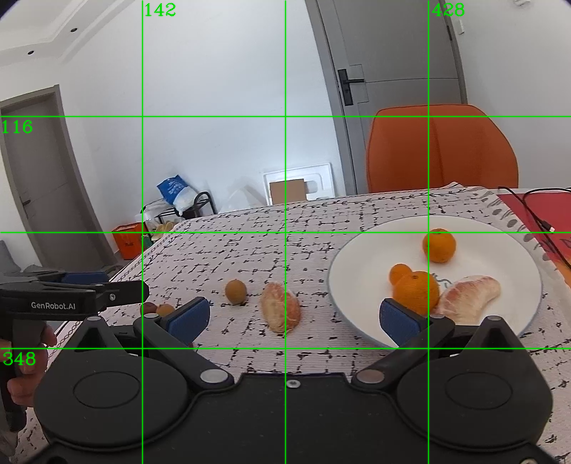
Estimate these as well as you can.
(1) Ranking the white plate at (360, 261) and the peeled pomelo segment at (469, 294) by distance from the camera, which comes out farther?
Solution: the white plate
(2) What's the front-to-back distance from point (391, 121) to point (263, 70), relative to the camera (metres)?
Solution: 0.81 m
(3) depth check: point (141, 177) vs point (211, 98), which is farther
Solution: point (141, 177)
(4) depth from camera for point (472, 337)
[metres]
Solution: 0.07 m
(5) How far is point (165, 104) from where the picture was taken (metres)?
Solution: 1.69 m
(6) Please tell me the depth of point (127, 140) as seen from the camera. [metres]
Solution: 1.88 m
